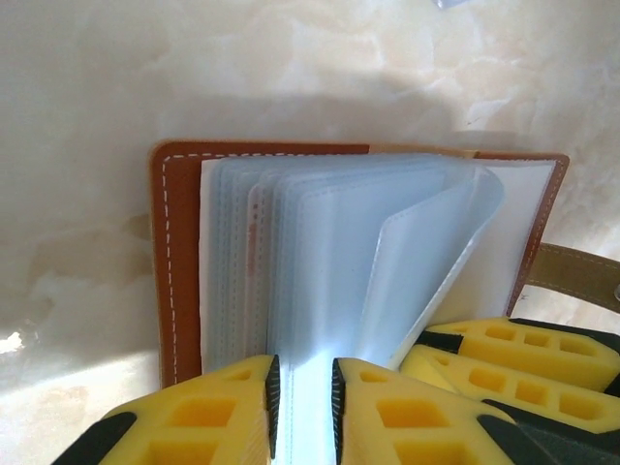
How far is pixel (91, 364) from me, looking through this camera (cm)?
approx. 9.3 cm
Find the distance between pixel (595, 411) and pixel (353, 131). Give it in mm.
approx. 101 mm
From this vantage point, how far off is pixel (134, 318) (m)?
approx. 0.094 m
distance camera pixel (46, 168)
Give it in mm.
approx. 74 mm
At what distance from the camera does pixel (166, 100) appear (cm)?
approx. 8.1 cm
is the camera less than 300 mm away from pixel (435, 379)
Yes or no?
yes
